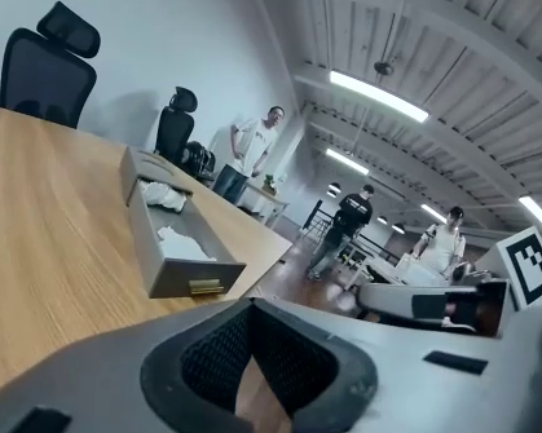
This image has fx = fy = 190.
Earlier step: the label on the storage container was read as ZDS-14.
(1) Need to know how much deeper the spot at pixel (355, 62) is than the spot at pixel (128, 294). I need it in metres. A rough figure will do. Reply in plain English.
Solution: Just about 2.1 m.
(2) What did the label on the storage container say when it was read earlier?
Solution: The label read ZDS-14.
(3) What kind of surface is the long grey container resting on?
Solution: A light wooden tabletop
(4) How far is the spot at pixel (195, 173) from where the picture was taken in metres? A rough figure will do. Reply in plain English.
Solution: I'd estimate 1.6 m.
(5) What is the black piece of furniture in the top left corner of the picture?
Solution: An office chair
(6) Is the separation between the spot at pixel (343, 191) and the camera under 10 m?
Solution: yes
(7) how far away is the small brass-coloured handle at (205, 287) from the camera in this shot
I need it in metres. A rough figure will do. Reply in plain English.
Solution: 0.2 m from the camera.
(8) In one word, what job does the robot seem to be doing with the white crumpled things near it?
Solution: Tidying
